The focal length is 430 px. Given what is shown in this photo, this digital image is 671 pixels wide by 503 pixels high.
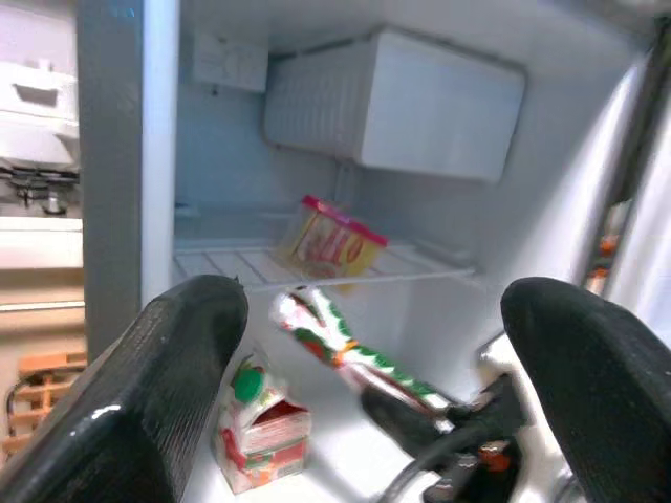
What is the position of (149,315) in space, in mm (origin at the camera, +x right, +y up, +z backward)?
(-32, -11, -72)

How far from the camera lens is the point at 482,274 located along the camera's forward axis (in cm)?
42.6

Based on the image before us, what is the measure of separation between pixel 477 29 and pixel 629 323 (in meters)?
0.30

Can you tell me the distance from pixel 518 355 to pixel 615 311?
0.088 ft

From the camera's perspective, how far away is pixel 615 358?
0.07 metres

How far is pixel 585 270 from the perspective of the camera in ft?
1.13

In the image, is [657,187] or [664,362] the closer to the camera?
[664,362]

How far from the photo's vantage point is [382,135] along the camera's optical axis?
0.33 meters

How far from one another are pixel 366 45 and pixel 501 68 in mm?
135

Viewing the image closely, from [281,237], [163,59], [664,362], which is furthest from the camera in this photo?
[281,237]

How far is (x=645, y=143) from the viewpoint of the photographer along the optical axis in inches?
11.28

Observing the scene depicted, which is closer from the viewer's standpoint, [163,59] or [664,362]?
[664,362]

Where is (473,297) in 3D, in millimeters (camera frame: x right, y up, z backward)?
(141, -47, -434)

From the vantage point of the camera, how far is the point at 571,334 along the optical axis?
0.253 ft

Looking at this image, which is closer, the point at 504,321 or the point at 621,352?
the point at 621,352

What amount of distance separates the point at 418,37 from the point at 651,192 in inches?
7.81

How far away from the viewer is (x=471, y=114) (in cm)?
37.3

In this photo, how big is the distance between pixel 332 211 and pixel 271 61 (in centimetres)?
19.5

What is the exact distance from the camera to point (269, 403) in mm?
329

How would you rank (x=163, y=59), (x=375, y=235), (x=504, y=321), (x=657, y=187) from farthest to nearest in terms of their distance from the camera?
(x=375, y=235), (x=657, y=187), (x=163, y=59), (x=504, y=321)

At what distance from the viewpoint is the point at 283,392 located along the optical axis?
1.131 feet

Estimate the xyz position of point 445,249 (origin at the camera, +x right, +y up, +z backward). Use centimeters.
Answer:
(11.8, 0.1, -46.1)

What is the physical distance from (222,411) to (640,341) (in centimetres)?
33.2
